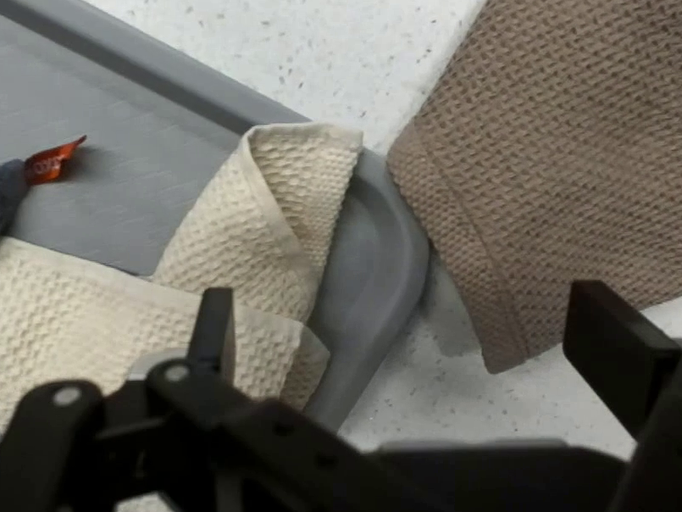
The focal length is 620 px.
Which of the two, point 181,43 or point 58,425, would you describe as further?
point 181,43

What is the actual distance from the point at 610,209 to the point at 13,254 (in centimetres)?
25.4

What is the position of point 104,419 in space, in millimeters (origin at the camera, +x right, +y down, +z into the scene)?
(-41, 29, 105)

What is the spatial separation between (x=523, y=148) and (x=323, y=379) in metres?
0.14

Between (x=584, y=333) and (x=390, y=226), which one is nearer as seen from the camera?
(x=584, y=333)

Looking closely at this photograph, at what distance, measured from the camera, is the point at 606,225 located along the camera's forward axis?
10.91 inches

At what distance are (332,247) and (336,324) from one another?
0.04 m

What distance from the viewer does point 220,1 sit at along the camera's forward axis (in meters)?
0.24

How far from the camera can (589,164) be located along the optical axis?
26.2cm

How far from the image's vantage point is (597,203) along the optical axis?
0.887ft

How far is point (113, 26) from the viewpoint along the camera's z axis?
0.22 meters

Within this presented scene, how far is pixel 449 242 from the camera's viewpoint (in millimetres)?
258

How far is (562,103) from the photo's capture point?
25.2cm

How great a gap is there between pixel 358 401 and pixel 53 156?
189mm

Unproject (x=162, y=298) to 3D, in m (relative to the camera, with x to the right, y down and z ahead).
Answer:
(-0.072, 0.017, 0.243)

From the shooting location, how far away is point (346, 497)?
0.254 ft

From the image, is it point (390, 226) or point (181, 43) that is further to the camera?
point (390, 226)

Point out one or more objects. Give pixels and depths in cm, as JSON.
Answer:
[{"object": "grey tray", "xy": [117, 187], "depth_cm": 25.6}]
